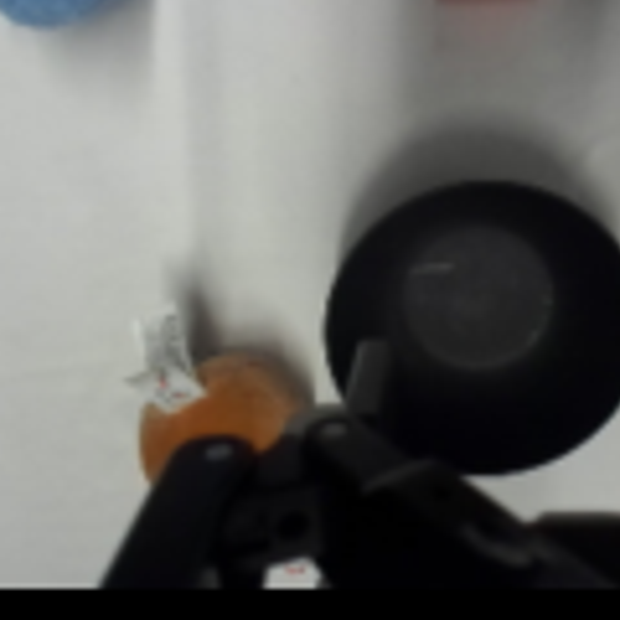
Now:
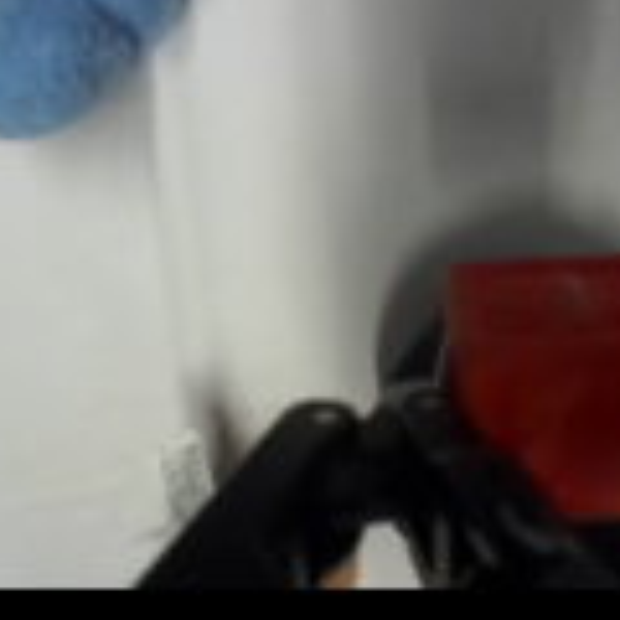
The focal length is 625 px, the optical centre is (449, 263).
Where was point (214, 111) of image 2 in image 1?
[208, 25]
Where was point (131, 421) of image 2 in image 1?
[118, 300]
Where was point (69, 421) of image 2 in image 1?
[62, 297]
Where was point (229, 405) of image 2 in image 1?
[207, 294]
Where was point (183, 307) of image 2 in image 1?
[170, 200]
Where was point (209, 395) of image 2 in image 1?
[189, 284]
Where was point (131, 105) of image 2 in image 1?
[135, 15]
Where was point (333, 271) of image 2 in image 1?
[304, 177]
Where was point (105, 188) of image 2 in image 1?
[108, 88]
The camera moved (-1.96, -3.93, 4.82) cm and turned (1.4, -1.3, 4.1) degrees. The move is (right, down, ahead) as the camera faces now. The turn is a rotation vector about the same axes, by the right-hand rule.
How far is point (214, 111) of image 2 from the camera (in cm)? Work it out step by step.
Same point in image 1: (208, 25)
Lens distortion: small
With the camera's turn undone = (208, 25) rotated by (-1.4, 1.3, -4.1) degrees = (211, 61)
Disparity in y = 61 - 111 = -50 px
Pixels from centre = 61 - 263 = -202 px
Depth = (focal length × move down - pixels from centre × move ahead) / disparity = (625 × (-3.93) - (-202) × 4.82) / (-50) = (-2456.25 - (-973.64)) / (-50) = -1482.61 / (-50) = 29.7 cm
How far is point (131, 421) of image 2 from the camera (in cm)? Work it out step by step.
Same point in image 1: (118, 300)
Lens distortion: small
With the camera's turn undone = (118, 300) rotated by (-1.4, 1.3, -4.1) degrees = (139, 338)
Disparity in y = 338 - 421 = -83 px
Pixels from centre = 338 - 263 = 75 px
Depth = (focal length × move down - pixels from centre × move ahead) / disparity = (625 × (-3.93) - 75 × 4.82) / (-83) = (-2456.25 - 361.5) / (-83) = -2817.75 / (-83) = 33.9 cm
